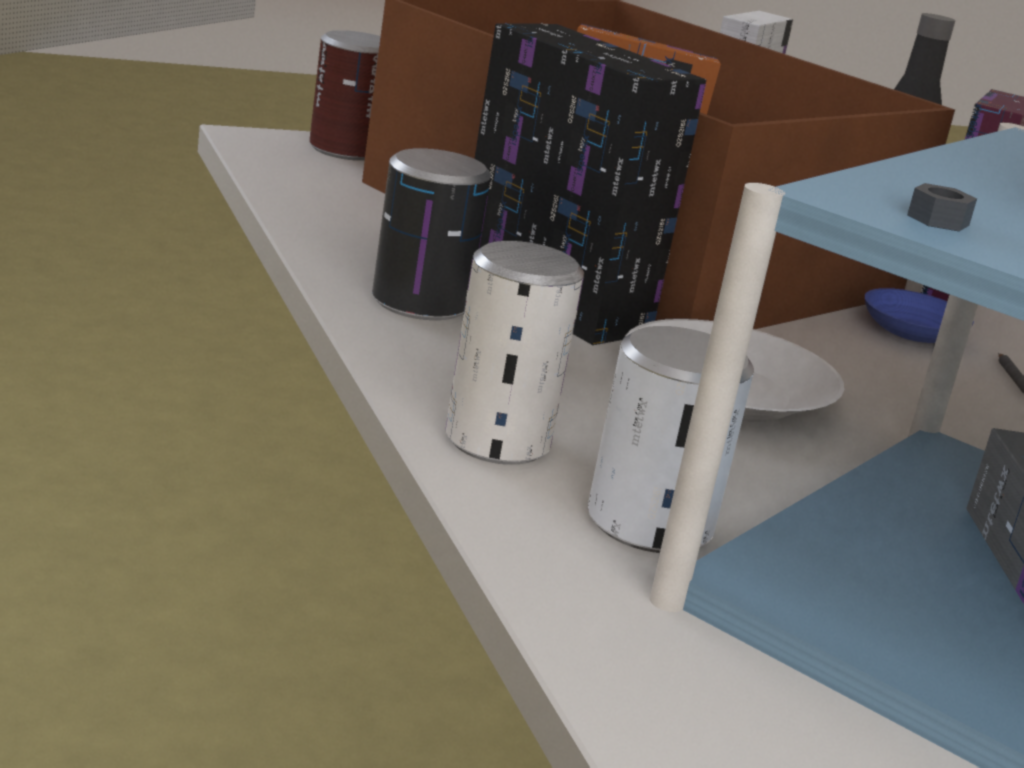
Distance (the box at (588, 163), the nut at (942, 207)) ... 432 mm
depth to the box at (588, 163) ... 1095 mm
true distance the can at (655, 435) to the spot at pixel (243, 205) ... 611 mm
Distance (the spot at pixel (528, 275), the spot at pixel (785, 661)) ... 260 mm
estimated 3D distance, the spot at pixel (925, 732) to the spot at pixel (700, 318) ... 484 mm
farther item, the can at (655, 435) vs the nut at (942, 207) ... the can
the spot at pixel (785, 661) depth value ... 763 mm
